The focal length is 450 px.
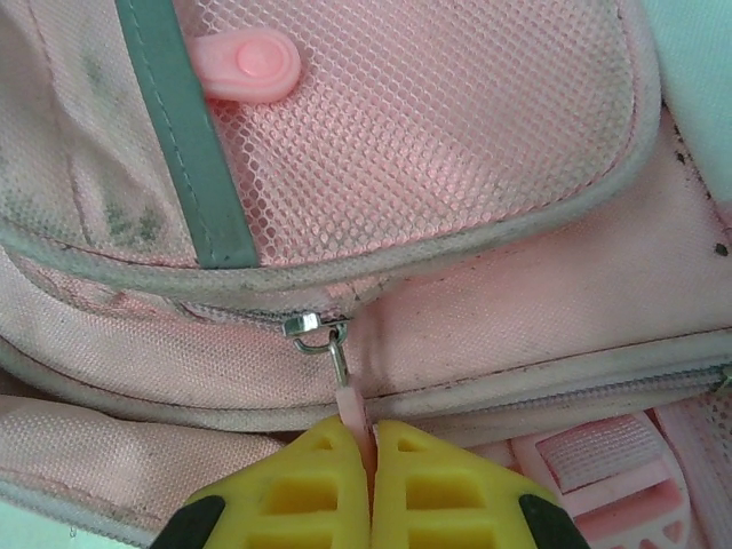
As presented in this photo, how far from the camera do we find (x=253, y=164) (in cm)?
7.9

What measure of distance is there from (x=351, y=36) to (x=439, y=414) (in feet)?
0.255

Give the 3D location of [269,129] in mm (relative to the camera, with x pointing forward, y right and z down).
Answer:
(80, -17, -27)

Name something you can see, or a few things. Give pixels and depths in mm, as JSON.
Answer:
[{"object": "small metal slider", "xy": [315, 327], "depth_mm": 83}, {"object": "grey reflective strip", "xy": [184, 137], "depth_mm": 76}]

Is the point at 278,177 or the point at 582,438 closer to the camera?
the point at 278,177

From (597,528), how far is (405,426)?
49 millimetres

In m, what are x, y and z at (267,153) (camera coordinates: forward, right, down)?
(0.080, -0.018, -0.022)

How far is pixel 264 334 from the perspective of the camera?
92 mm

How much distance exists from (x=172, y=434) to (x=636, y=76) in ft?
0.384

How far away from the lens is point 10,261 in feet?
0.288

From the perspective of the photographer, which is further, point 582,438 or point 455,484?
point 582,438

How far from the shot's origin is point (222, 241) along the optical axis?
0.075 meters

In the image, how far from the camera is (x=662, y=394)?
0.097 metres

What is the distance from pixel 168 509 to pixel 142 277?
0.048m

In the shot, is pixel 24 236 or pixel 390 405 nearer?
pixel 24 236

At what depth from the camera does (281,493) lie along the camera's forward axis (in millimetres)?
70

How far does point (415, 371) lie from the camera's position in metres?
0.093

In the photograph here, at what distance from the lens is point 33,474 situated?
0.085 m
